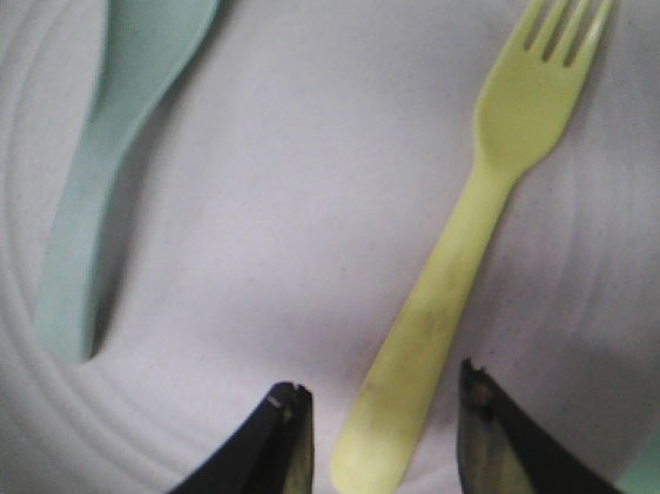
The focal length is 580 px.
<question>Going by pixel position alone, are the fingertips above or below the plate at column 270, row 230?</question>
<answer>The fingertips appear below the plate at column 270, row 230 in the 2D image.</answer>
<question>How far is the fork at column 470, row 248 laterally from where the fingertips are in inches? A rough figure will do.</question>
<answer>Around 1 in to the right.</answer>
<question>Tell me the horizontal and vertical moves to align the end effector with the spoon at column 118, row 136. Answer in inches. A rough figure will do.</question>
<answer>Shift 3 in to the left and 2 in up.</answer>
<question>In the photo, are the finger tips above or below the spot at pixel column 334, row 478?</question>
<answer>The finger tips appear above the spot at pixel column 334, row 478 in the photo.</answer>
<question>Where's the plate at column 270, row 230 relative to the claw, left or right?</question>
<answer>Looks like left.</answer>
